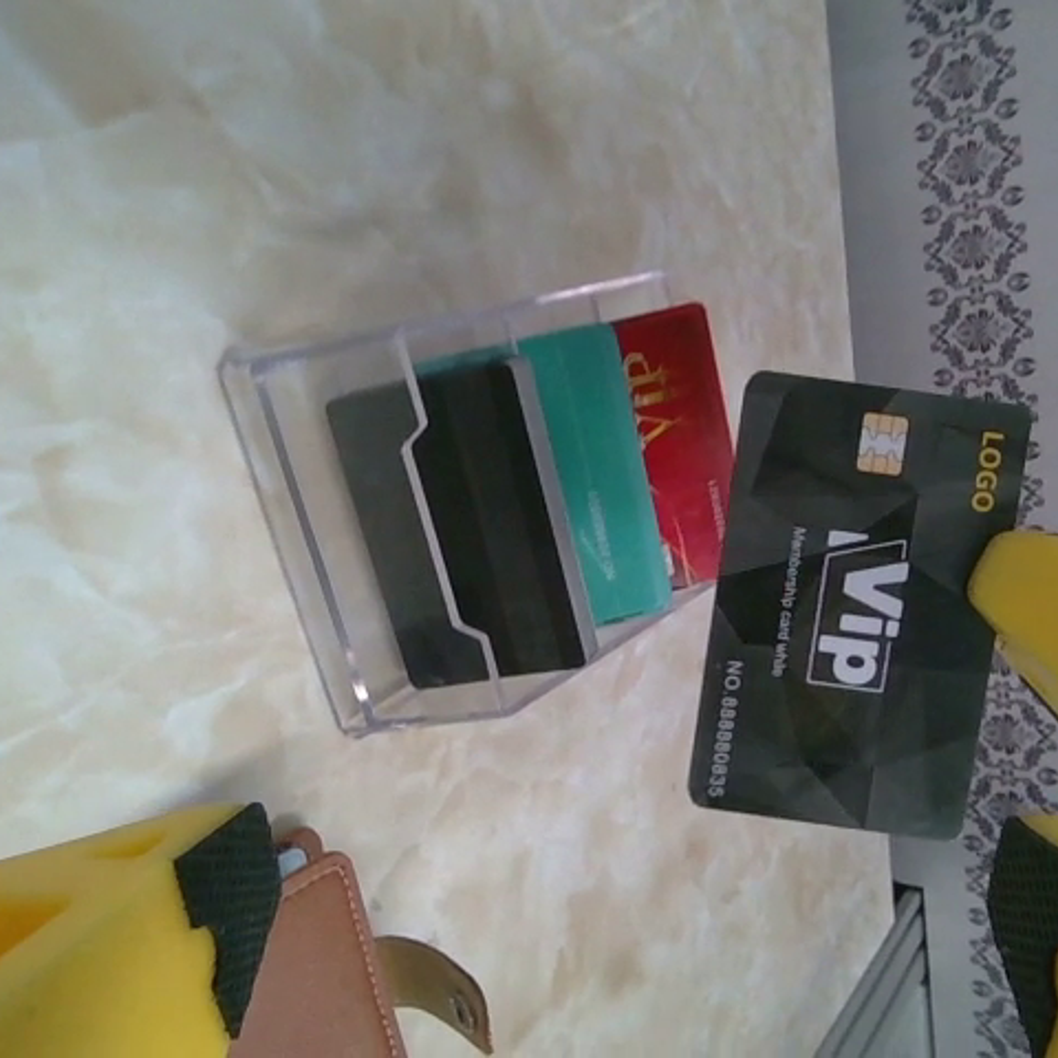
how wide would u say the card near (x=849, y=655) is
51 millimeters.
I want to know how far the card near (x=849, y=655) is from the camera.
165 millimeters.
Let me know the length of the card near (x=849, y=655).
85 millimeters.
